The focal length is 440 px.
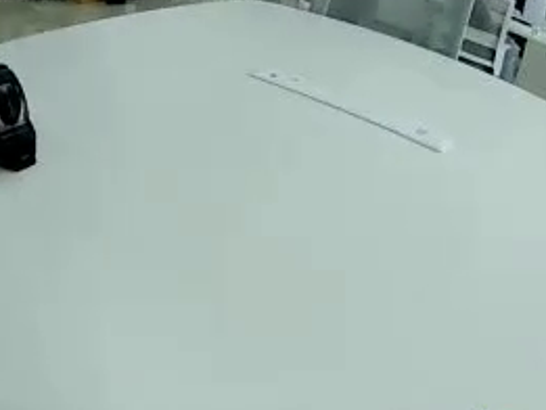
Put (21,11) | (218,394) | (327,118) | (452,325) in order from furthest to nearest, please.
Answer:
(21,11) > (327,118) > (452,325) > (218,394)

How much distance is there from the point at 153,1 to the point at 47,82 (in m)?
4.41

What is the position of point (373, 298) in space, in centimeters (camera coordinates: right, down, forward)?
(7.4, 6.6, 31.2)

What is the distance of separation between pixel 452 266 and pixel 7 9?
5.12 meters

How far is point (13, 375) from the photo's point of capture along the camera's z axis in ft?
0.68

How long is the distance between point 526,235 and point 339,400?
0.31 metres

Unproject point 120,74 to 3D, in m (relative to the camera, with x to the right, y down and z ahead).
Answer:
(-0.215, -0.192, 0.595)

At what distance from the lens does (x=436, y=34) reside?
1.09 metres

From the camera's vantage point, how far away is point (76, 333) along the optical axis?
24.1cm

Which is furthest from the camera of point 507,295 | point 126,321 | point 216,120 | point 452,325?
point 216,120

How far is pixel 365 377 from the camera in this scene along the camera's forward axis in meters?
0.26

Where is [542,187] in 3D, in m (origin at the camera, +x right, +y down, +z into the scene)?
(0.377, -0.026, 0.533)

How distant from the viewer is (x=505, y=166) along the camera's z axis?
0.56 meters

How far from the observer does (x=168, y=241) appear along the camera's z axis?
1.064 feet

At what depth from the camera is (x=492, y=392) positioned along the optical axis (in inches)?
10.14

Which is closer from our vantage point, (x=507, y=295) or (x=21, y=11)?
(x=507, y=295)

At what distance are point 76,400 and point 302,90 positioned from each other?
0.53m

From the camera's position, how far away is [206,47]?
0.75m

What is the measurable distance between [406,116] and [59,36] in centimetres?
63.5

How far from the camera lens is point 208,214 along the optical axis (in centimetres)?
35.9

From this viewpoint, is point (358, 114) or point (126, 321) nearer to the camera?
point (126, 321)

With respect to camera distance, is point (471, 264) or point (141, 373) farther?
point (471, 264)

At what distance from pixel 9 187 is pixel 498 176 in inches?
21.93
